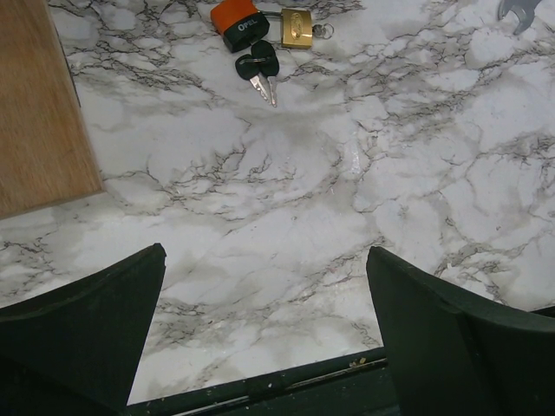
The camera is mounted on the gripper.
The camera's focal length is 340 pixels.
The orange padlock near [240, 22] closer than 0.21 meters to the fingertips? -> no
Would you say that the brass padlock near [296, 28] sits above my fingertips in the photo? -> Yes.
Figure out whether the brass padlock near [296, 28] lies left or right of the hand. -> Pretty sure it's right.
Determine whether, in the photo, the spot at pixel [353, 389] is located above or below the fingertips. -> The spot at pixel [353, 389] appears below the fingertips in the photo.
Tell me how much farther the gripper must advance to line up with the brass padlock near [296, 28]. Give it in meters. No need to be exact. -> 0.29 meters ahead.
